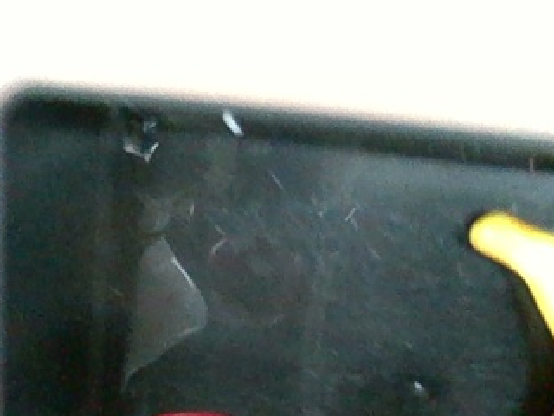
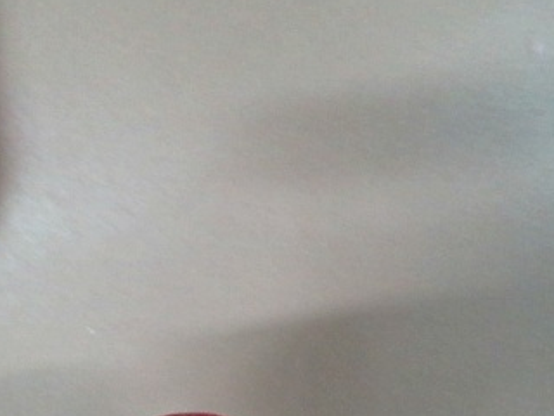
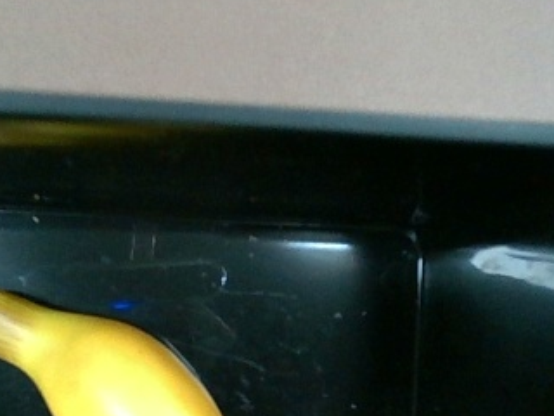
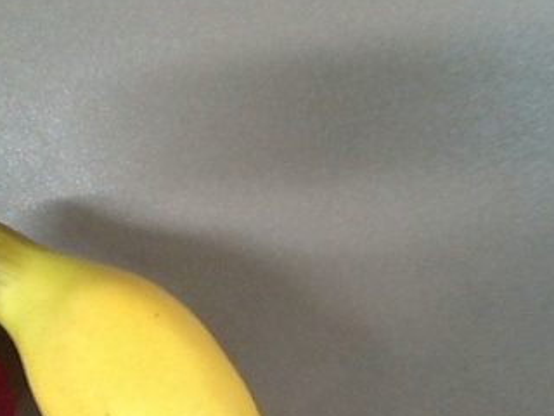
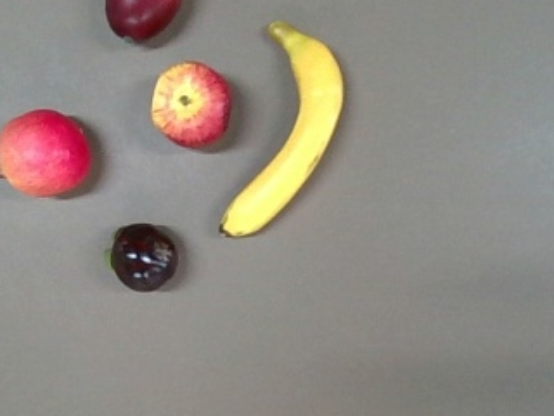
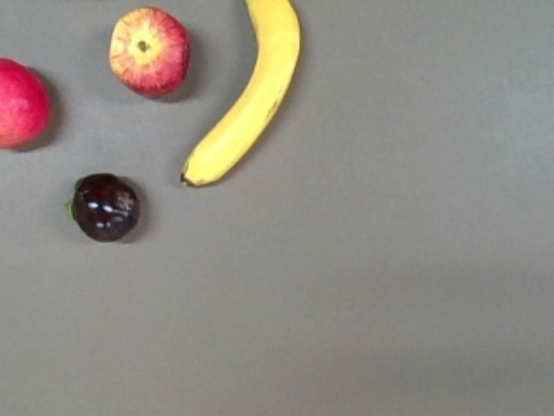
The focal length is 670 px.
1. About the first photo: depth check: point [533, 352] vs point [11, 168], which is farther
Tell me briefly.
point [533, 352]
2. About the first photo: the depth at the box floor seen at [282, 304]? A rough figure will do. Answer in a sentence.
The camera is 12 inches from the box floor seen at [282, 304].
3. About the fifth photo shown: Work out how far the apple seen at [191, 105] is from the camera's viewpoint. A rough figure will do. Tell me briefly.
About 22 inches from the camera.
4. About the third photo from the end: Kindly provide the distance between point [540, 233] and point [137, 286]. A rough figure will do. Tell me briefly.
Around 5 inches.
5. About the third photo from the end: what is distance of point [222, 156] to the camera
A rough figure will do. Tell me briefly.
About 7 inches from the camera.
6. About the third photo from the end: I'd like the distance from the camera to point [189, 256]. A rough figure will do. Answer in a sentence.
Point [189, 256] sits about 7 inches away.
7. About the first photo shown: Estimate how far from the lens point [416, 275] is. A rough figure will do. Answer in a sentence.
That's 12 inches.
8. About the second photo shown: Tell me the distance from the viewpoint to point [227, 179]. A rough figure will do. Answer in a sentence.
It's about 11 inches away.
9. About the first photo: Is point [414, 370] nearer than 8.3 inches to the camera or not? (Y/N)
N
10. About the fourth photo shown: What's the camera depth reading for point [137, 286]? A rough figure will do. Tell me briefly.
About 5 inches.
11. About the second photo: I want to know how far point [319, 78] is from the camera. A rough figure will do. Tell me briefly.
Maybe 11 inches.
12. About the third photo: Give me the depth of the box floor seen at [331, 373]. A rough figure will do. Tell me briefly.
8 inches.
